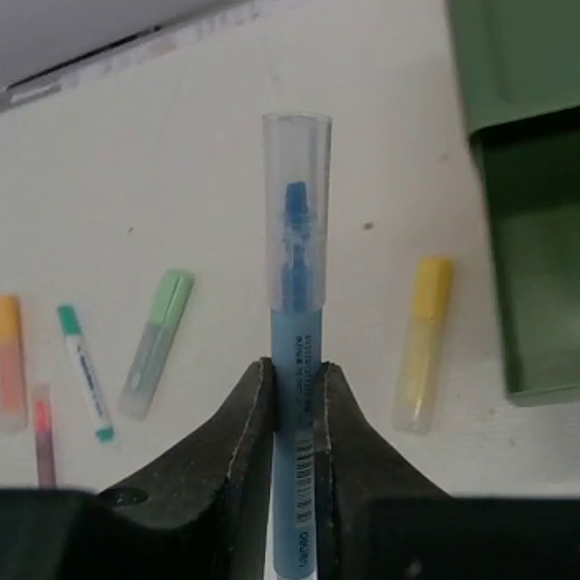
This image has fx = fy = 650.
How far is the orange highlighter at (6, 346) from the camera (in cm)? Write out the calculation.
Actual size ~ 11.5 cm
Opposite edges: (3, 295), (12, 430)
Size in the image = sqrt((12 - 3)**2 + (430 - 295)**2) = 135 px
Distance = focal length * actual size / size in the image = 650 * 11.5 / 135 = 55.4 cm
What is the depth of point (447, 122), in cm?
47.4
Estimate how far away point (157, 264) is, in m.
0.526
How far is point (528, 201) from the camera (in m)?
0.281
